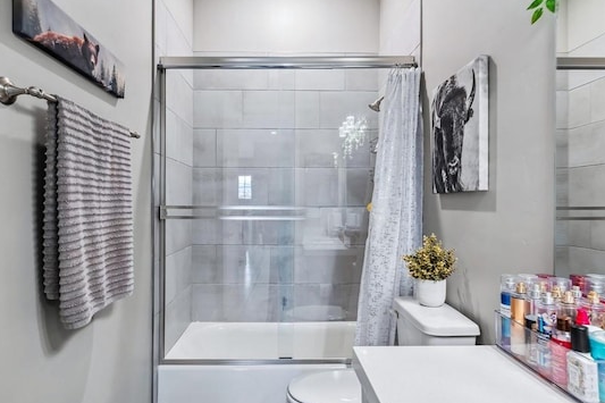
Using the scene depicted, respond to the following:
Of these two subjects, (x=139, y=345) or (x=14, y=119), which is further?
(x=139, y=345)

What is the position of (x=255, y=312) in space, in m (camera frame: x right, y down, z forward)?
(-0.30, 0.72, 2.34)

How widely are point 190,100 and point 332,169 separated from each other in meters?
0.97

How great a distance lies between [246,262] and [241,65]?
3.96 feet

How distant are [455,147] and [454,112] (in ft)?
0.46

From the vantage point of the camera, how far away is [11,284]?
2.87 ft

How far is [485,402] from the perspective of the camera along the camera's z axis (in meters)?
0.76

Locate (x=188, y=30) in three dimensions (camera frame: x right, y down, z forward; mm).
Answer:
(-824, -1241, 2581)

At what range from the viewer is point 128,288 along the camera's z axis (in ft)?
4.38

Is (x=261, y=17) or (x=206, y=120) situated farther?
(x=261, y=17)

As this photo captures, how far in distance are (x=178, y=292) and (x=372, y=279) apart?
3.94 ft

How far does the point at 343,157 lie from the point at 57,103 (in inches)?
63.2

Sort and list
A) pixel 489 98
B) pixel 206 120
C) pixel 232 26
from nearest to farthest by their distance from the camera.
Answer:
pixel 489 98, pixel 206 120, pixel 232 26

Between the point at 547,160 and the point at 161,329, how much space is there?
1960 mm

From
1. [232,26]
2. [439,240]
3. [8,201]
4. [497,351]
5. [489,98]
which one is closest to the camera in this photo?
[8,201]

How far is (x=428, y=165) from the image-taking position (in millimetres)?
1825

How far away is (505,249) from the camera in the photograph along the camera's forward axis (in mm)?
1223

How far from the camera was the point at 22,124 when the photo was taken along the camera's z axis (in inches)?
35.8

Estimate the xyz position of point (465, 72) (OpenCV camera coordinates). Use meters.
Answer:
(0.62, -0.49, 1.41)

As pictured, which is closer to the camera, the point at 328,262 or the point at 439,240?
the point at 439,240

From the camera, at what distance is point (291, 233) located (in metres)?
2.29

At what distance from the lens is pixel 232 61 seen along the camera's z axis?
79.2 inches

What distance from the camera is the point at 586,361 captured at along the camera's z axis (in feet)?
2.40
